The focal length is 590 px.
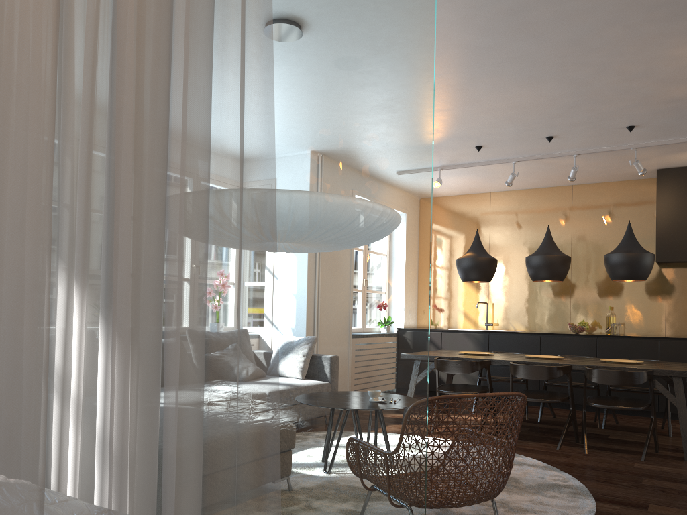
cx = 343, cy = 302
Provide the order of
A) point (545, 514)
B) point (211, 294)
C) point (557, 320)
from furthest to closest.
1. point (557, 320)
2. point (545, 514)
3. point (211, 294)

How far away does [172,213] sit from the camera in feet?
3.03

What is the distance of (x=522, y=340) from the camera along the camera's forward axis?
7219mm

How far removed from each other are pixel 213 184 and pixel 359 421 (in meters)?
1.11

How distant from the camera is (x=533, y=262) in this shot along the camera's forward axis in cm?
554

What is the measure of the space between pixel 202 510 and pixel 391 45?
1.55 m

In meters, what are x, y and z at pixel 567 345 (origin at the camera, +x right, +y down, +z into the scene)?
(2.63, 0.51, 6.94)

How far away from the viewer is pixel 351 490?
1951mm

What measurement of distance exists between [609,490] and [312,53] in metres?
3.11

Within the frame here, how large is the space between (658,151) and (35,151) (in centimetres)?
655

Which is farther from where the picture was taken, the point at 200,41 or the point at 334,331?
the point at 334,331

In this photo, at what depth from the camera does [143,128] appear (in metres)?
0.85

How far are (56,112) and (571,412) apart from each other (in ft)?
16.0

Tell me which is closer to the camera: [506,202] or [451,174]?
[451,174]

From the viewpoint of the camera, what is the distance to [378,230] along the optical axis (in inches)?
76.0

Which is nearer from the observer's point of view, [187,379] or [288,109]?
[187,379]

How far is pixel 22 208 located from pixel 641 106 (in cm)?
518

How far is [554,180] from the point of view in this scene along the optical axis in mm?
7385

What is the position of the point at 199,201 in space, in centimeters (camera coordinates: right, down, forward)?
(-23, -16, 95)

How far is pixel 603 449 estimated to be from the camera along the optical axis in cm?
482

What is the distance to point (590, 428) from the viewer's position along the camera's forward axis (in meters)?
5.74

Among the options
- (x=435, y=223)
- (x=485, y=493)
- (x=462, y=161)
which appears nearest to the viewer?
(x=485, y=493)

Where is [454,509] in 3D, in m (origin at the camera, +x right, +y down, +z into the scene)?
(0.60, 1.12, 3.20)
